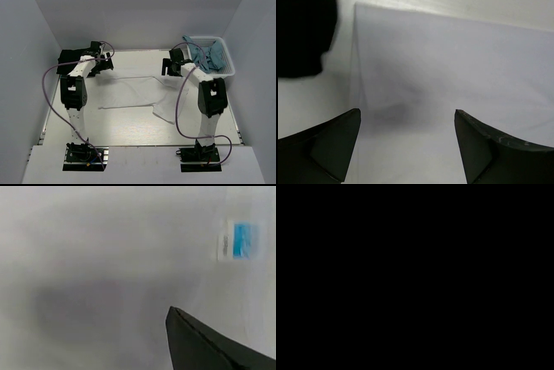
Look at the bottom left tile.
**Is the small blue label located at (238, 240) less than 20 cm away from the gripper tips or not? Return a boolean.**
true

